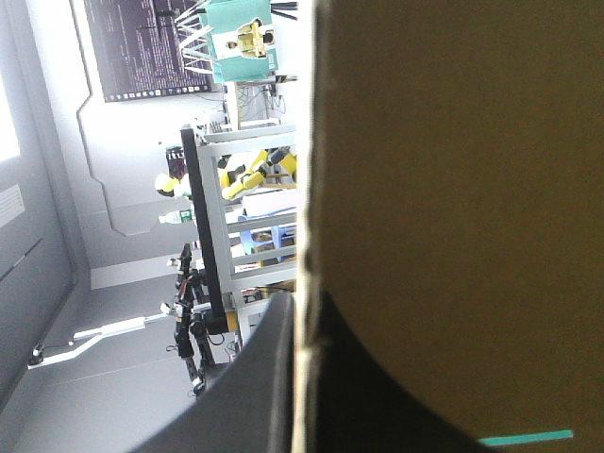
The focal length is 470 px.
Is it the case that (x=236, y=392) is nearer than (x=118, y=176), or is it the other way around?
(x=236, y=392)

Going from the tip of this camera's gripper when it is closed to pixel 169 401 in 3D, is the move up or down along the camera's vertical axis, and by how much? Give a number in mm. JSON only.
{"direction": "down", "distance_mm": 1524}

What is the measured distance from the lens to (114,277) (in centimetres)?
517.1

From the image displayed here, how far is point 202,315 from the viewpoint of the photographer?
1928 millimetres

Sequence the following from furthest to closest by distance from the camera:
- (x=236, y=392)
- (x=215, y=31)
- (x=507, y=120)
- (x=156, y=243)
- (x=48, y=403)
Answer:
(x=156, y=243) > (x=48, y=403) > (x=215, y=31) > (x=507, y=120) > (x=236, y=392)

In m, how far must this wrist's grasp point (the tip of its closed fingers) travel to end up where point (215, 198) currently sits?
1.77

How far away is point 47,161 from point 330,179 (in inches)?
208.08

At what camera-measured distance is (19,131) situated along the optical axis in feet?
14.24

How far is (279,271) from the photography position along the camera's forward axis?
210.2cm

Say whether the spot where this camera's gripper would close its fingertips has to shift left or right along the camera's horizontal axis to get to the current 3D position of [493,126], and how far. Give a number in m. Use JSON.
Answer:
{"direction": "right", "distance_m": 0.041}

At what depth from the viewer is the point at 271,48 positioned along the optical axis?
2903 millimetres

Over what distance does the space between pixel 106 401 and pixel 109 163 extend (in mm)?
2374

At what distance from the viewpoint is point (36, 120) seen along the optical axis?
462.6 centimetres

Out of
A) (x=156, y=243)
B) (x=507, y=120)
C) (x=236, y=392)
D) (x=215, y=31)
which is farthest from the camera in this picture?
(x=156, y=243)

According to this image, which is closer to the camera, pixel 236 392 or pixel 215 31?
pixel 236 392

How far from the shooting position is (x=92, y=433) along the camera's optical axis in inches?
137.04

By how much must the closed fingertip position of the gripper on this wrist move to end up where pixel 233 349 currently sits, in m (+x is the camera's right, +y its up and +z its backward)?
(-0.290, -0.626, -1.979)

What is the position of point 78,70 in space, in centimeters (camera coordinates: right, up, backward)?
(-216.5, 131.5, -465.5)

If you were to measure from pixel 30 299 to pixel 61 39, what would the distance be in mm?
2478

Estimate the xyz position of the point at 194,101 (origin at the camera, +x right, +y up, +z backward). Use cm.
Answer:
(-110.1, 108.9, -499.7)

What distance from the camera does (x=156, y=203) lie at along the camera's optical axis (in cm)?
515.3

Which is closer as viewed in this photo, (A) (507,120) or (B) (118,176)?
(A) (507,120)

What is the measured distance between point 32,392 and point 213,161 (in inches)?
124.01

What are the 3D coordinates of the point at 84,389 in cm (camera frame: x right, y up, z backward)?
(-174.1, -152.1, -384.6)

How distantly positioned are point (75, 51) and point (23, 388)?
3.08m

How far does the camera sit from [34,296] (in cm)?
429.6

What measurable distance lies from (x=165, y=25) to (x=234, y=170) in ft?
7.20
